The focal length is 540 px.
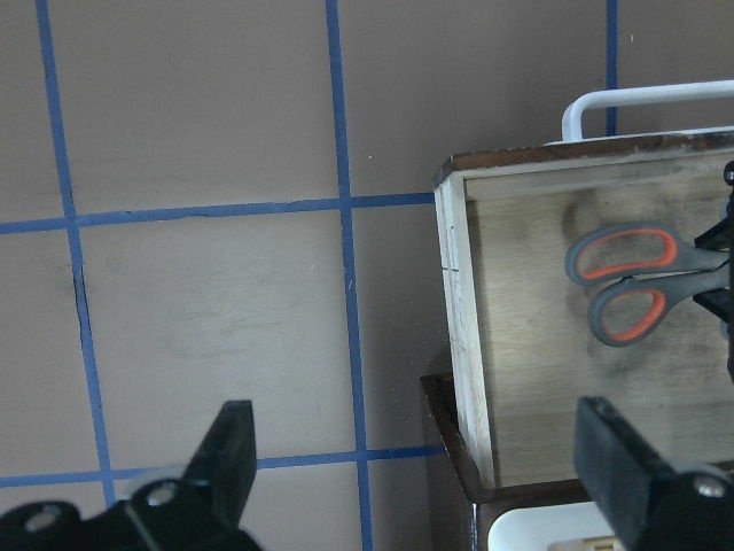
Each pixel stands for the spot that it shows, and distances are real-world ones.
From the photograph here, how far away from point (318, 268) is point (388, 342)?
0.305 ft

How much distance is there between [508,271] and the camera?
0.369 metres

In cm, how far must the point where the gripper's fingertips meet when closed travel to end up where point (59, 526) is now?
9.5

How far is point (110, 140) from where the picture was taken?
1.498ft

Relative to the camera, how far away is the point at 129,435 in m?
0.492

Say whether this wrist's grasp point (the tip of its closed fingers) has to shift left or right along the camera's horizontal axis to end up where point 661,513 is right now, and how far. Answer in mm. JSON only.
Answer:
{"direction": "right", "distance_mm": 36}

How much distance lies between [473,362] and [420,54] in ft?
0.887

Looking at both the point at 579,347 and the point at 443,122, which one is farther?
the point at 443,122

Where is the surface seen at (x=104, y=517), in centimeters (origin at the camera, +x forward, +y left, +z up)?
(10.2, 5.2, -4.6)

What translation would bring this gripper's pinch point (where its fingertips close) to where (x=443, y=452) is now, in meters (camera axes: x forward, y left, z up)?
(0.217, -0.036, -0.087)

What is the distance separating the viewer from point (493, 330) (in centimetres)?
36.9

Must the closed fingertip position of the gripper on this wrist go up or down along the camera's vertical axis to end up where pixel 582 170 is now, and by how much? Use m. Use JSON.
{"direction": "up", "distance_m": 0.102}

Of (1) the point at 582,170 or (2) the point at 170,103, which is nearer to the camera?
(1) the point at 582,170

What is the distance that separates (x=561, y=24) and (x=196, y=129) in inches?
12.80

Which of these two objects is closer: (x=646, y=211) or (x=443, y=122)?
(x=646, y=211)

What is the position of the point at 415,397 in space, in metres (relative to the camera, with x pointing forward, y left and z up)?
(0.498, -0.037, -0.115)

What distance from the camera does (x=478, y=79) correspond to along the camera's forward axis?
18.22 inches

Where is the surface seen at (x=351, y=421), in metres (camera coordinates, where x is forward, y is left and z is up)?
(0.498, 0.023, -0.137)

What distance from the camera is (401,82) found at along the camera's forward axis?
18.13 inches

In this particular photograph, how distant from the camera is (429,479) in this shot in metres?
0.494

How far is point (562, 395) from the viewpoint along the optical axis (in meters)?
0.371

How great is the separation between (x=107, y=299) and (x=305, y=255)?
18.0 cm

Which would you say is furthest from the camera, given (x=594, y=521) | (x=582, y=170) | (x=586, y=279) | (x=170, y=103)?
(x=170, y=103)

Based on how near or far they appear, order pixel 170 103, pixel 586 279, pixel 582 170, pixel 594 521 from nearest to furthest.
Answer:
pixel 594 521 < pixel 582 170 < pixel 586 279 < pixel 170 103

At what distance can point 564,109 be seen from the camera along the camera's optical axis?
469mm

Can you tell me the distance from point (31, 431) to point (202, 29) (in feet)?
1.276

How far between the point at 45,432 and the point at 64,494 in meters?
0.062
